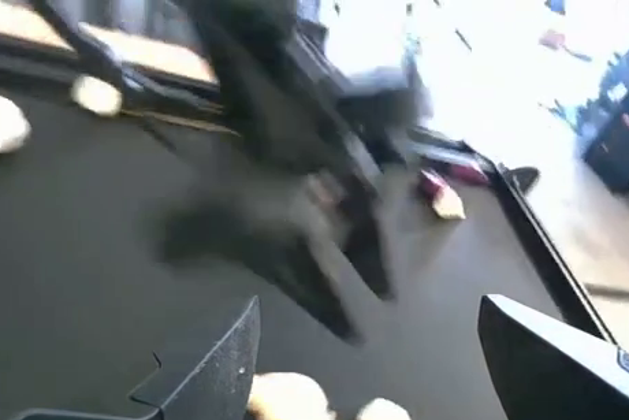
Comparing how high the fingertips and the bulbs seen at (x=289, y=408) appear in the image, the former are higher.
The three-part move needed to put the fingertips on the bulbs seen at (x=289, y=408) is 1.7in to the left, 5.8in down and 5.6in forward.
